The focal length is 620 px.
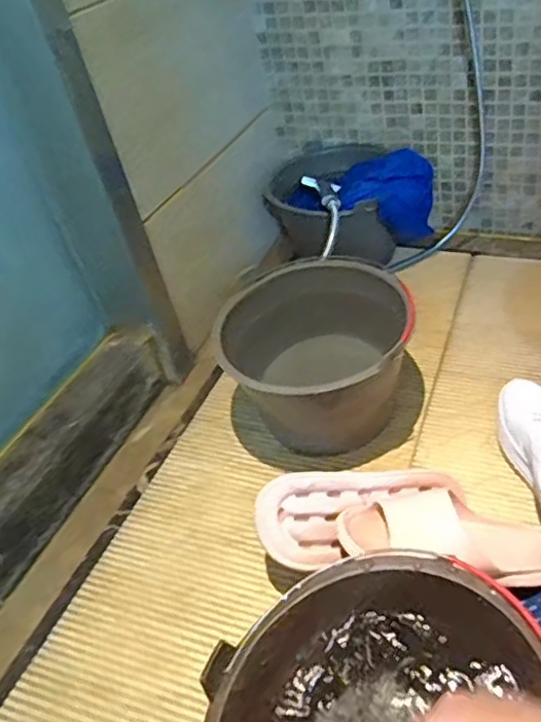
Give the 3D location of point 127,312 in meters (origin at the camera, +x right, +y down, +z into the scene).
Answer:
(-0.208, -0.080, 0.988)

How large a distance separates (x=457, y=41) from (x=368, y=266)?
1.529ft

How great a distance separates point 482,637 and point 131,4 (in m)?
0.96

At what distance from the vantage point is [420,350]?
1.02 metres

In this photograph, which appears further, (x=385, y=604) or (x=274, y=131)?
(x=274, y=131)

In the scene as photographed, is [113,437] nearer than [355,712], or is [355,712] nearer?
[355,712]

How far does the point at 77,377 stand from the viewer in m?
0.97

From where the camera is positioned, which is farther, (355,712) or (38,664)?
(38,664)

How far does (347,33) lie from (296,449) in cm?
75.8

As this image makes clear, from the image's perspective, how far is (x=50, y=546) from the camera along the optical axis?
2.955 feet

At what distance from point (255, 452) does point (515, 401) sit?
0.38m

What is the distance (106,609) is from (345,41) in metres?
0.99

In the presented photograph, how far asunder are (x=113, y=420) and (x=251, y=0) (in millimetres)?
791

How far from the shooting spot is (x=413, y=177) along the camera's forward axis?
1098 millimetres

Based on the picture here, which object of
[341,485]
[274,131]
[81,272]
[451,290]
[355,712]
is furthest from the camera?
[274,131]

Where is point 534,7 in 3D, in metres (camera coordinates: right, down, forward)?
(0.441, -0.591, 0.925)

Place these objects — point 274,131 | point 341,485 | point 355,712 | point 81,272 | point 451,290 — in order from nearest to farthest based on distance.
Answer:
point 355,712 → point 341,485 → point 81,272 → point 451,290 → point 274,131

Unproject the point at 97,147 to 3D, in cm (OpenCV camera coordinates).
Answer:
(-22.2, -28.5, 83.6)

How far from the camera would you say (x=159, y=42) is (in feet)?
3.28

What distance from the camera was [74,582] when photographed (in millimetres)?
865

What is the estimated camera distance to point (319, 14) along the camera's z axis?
42.80 inches

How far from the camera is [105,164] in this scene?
33.63 inches

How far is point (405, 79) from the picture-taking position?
3.584 ft
